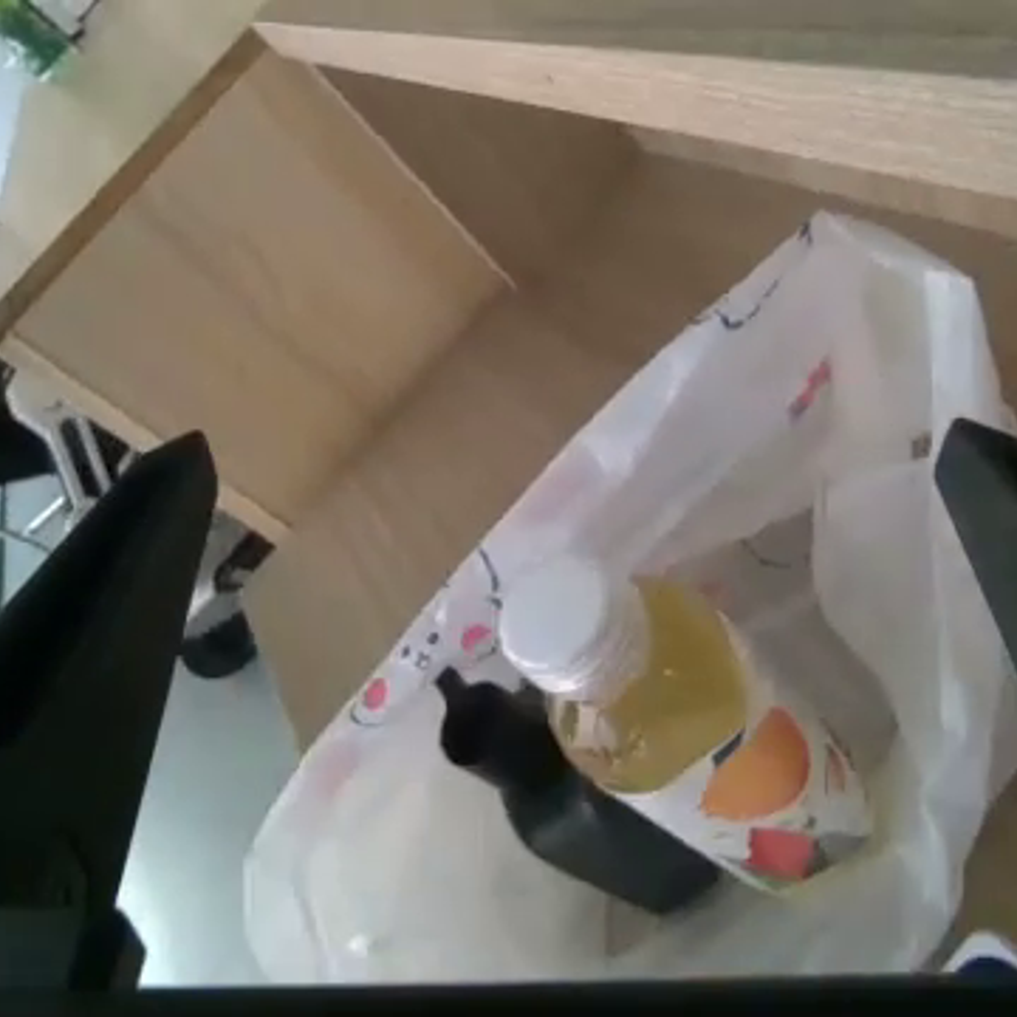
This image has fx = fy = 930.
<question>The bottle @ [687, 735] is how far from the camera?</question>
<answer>10.7 inches</answer>
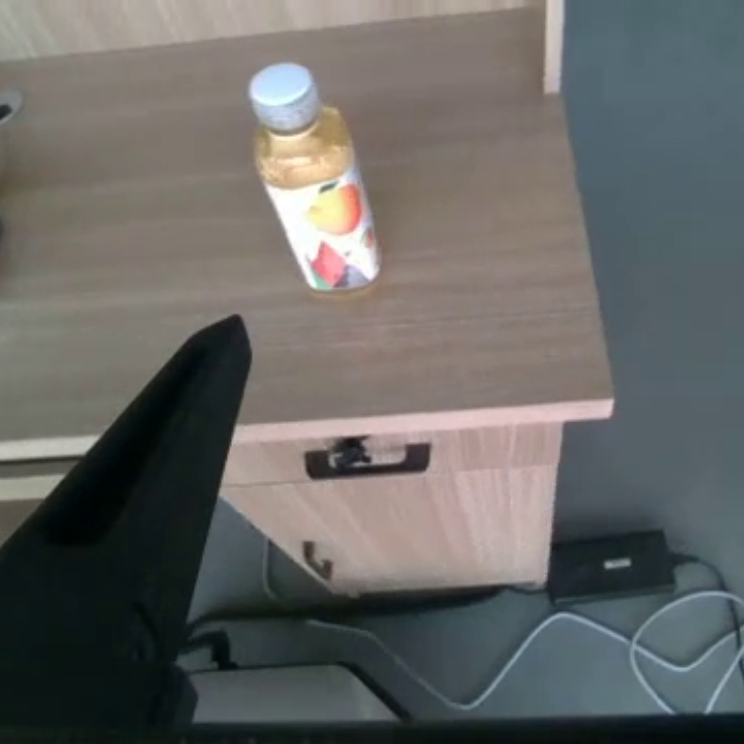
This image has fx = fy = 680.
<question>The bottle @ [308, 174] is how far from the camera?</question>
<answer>16.7 inches</answer>
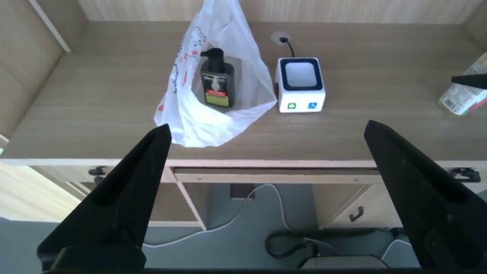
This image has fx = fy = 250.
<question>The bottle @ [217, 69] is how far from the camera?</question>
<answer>19.1 inches</answer>
